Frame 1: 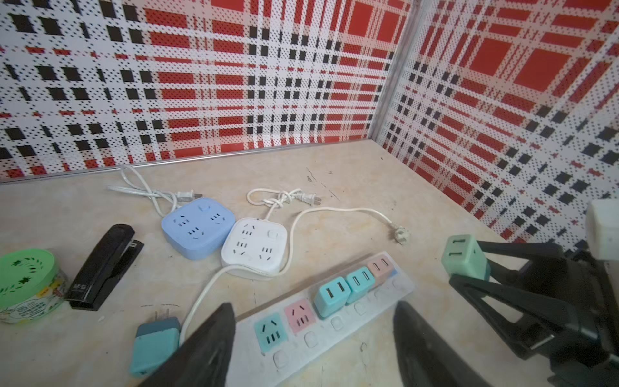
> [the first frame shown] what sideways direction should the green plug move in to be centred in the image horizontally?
left
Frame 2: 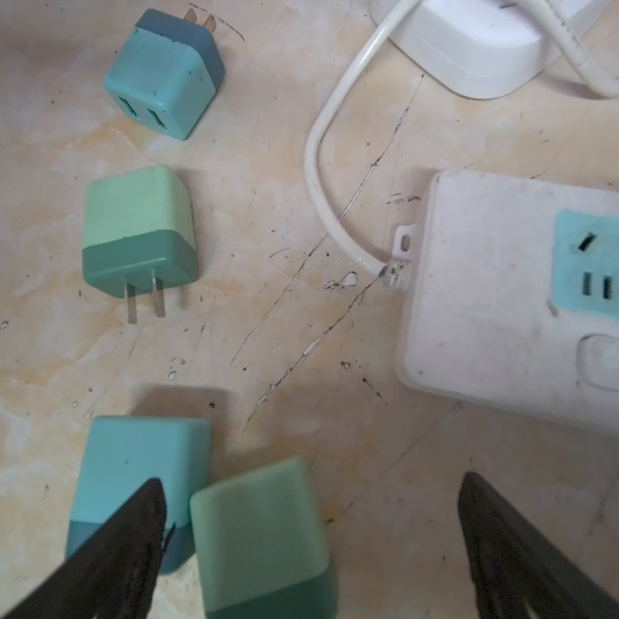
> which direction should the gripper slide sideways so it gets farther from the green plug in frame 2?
right
